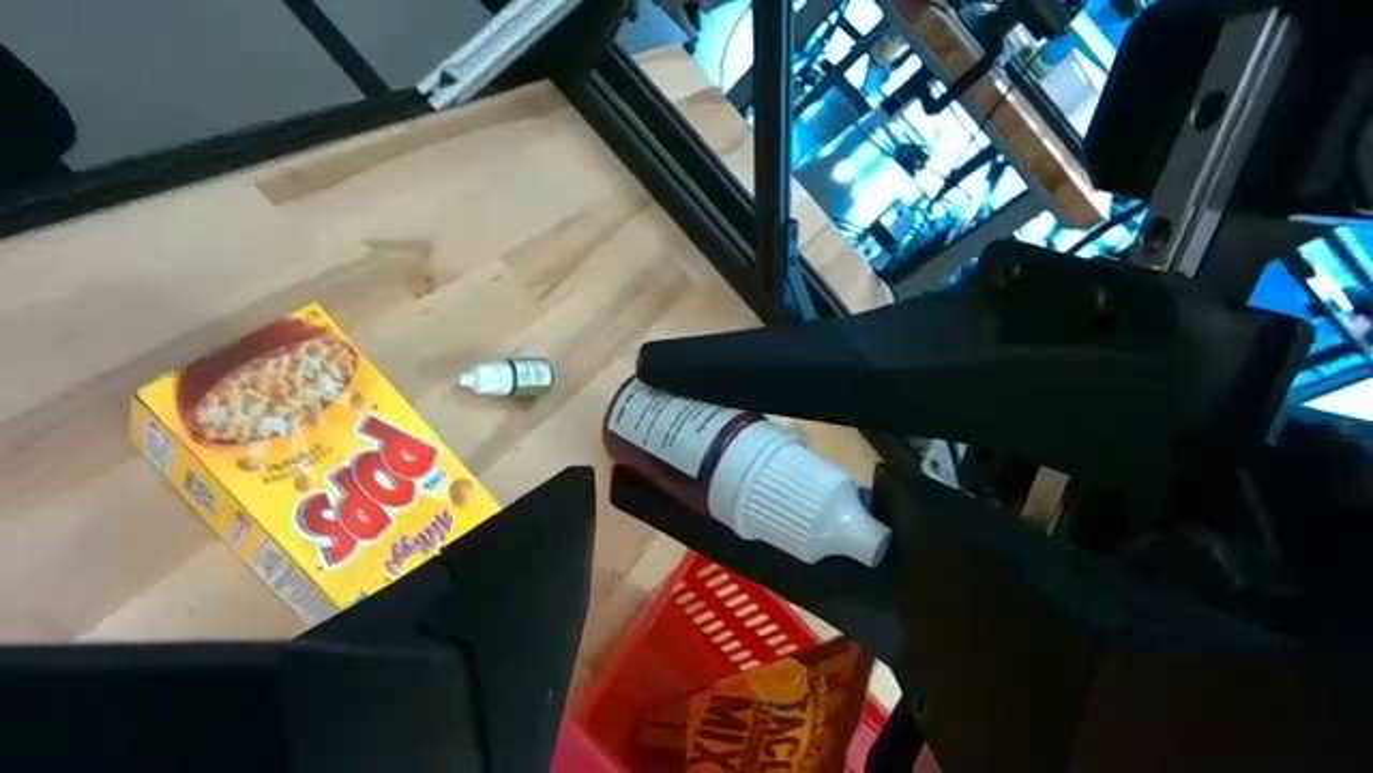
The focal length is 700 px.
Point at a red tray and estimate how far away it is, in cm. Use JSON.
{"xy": [713, 630], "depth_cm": 35.3}
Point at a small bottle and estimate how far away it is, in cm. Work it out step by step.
Pixel: (732, 464)
Endpoints: (614, 397), (882, 550)
Size in the image = sqrt((882 - 614)**2 + (550 - 397)**2) = 309 px
Physical size ~ 4.8 cm
Depth = focal length * physical size / size in the image = 700 * 4.8 / 309 = 10.9 cm
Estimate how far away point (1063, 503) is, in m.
0.125
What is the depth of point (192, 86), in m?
1.216
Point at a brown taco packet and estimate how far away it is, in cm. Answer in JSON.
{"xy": [769, 722], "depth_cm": 28.2}
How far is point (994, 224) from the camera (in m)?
1.562
